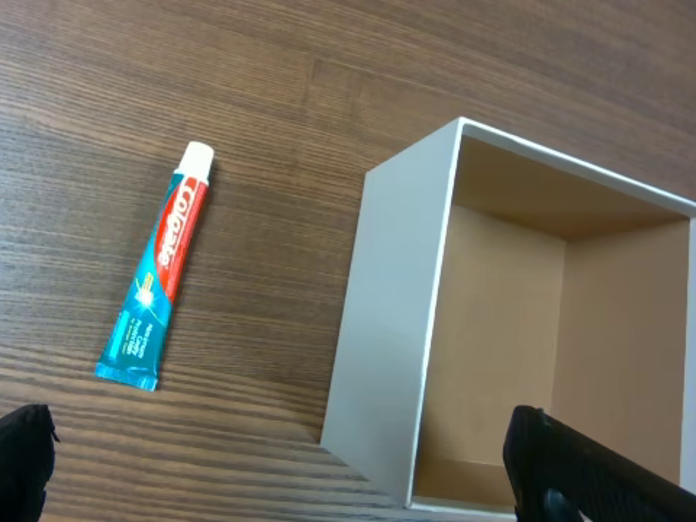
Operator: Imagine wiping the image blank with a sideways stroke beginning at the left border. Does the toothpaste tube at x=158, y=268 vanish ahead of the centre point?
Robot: Yes
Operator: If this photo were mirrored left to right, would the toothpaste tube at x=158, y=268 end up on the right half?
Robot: Yes
